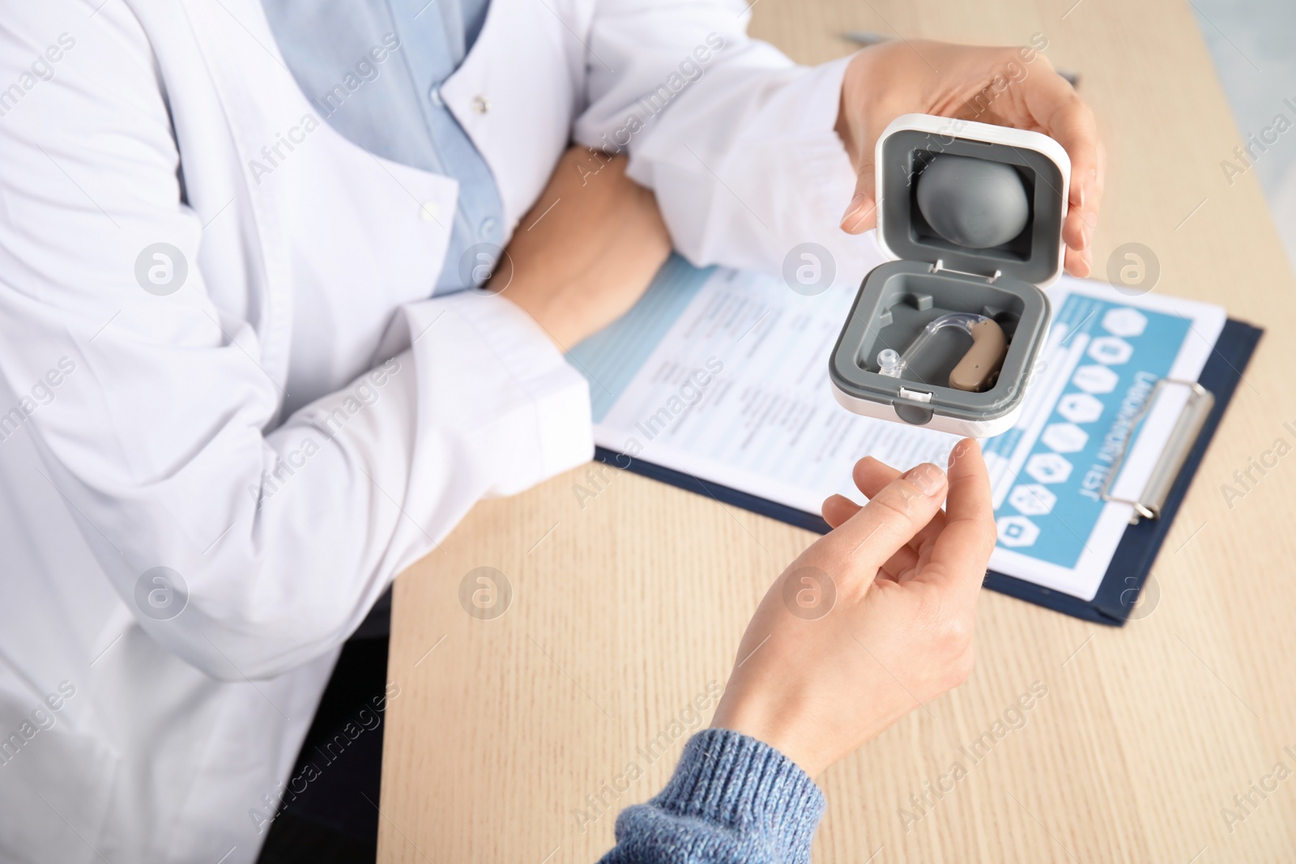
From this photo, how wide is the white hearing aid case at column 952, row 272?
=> 6.5 centimetres.
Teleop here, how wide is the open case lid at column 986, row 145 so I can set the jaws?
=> 7.5 centimetres.
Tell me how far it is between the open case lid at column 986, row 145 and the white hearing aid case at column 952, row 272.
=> 5.7 centimetres.
